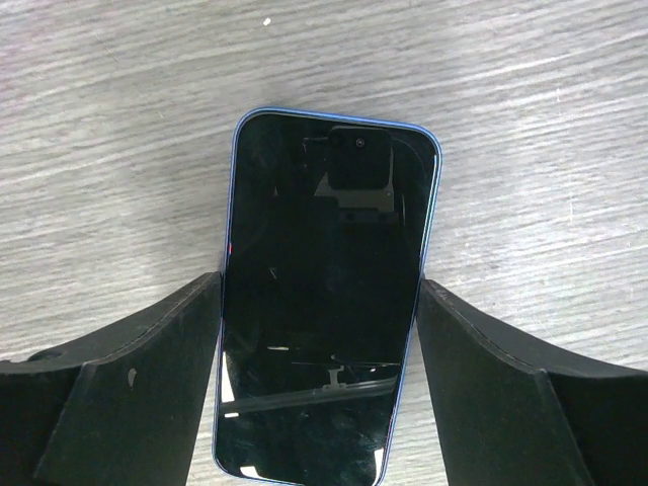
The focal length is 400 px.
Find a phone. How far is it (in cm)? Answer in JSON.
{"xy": [334, 191], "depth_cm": 13.6}
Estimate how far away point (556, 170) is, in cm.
14.2
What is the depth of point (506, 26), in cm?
13.4
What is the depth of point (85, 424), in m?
0.07
